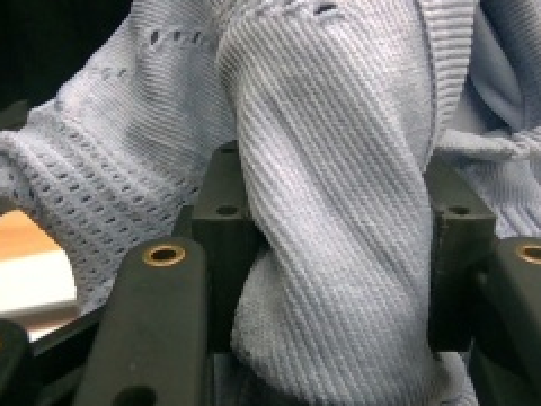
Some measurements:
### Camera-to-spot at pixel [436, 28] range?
8.6 centimetres.

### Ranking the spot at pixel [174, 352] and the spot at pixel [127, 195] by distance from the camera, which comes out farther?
The spot at pixel [127, 195].

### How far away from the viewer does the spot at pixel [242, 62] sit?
8.4 centimetres.

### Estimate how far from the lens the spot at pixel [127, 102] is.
12.7 centimetres.

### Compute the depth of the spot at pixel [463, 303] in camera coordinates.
8.5 centimetres.

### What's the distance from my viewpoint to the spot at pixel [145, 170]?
12.4 centimetres.

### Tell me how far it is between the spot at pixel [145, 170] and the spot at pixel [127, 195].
0.8 centimetres.

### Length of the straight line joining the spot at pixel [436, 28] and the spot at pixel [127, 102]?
7.8 centimetres.

